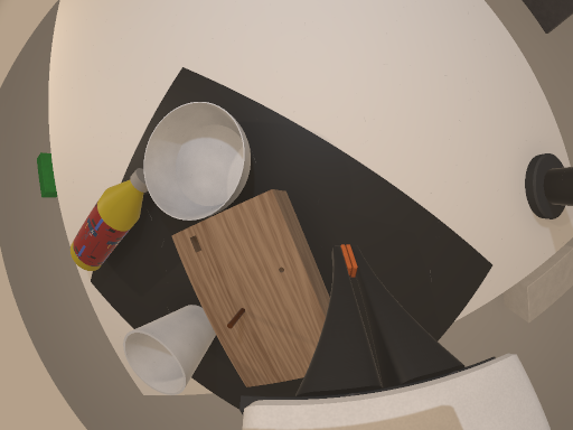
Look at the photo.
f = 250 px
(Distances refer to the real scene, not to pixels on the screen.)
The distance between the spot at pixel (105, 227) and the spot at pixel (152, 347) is 16.7 centimetres.
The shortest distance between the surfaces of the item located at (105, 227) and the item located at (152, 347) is 12.5 centimetres.
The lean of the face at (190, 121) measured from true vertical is 19°.
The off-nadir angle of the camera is 11°.
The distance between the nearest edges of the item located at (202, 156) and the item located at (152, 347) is 11.8 centimetres.
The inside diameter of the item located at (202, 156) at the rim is 12.7 centimetres.
